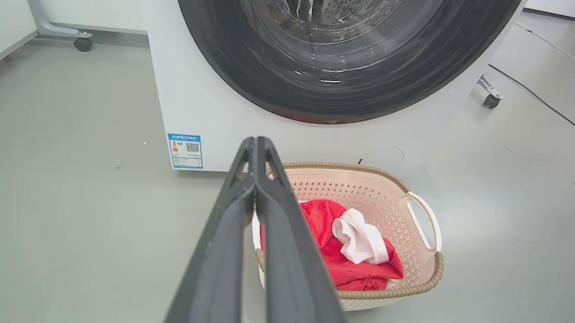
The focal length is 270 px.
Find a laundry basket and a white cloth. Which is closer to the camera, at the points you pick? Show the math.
Laundry basket: pixel (361, 187), depth ≈ 54.4 cm
White cloth: pixel (364, 247), depth ≈ 45.9 cm
Compare the depths: 45.9 < 54.4
Closer to the camera: white cloth
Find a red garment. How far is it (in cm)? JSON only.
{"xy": [364, 276], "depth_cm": 42.9}
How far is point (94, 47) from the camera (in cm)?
115.4
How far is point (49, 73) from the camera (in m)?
0.956
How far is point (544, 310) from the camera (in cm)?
50.0
